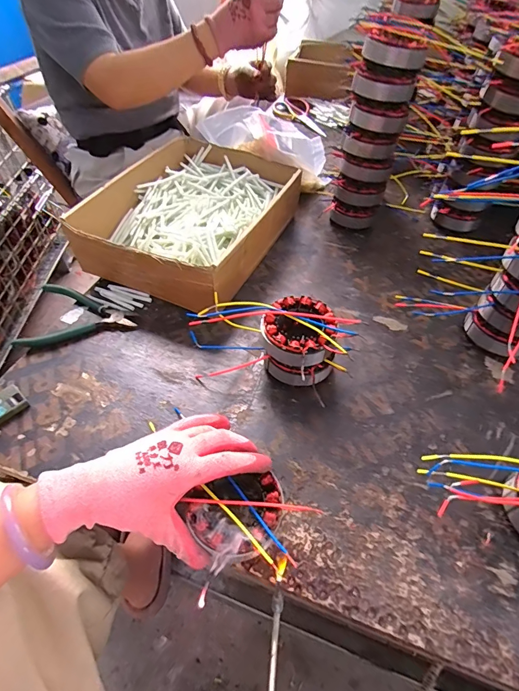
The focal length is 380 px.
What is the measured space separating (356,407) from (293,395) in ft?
0.244

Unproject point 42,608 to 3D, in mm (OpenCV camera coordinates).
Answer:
(-190, 230, 334)

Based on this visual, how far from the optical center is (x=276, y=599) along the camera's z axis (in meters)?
0.298

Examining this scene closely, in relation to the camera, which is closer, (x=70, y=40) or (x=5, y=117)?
(x=70, y=40)

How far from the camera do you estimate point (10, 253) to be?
1.063 metres

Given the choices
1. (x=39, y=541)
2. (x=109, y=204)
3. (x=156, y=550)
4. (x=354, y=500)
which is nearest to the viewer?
(x=39, y=541)

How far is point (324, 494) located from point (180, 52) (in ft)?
2.446

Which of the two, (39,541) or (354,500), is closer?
(39,541)

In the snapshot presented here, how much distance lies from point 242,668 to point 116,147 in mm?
1133

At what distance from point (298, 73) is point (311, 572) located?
1.194 meters

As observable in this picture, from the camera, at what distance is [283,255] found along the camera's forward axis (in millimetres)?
638

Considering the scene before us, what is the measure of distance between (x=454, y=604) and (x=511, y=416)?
22.7 centimetres

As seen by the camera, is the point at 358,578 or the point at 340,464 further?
the point at 340,464

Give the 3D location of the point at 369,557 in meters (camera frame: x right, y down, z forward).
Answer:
(0.100, 0.194, 0.350)

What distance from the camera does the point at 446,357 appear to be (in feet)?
1.656

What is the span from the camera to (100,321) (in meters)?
0.508

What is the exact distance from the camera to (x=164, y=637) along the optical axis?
29.60 inches

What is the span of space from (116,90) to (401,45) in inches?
20.05

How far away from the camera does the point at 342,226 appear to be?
2.259 ft

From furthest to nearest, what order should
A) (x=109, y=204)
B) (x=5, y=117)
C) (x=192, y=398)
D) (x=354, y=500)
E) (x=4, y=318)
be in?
(x=4, y=318), (x=5, y=117), (x=109, y=204), (x=192, y=398), (x=354, y=500)

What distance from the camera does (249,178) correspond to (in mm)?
668

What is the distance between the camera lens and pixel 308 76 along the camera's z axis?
1.075 metres

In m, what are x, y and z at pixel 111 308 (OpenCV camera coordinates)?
(-0.204, -0.051, 0.530)
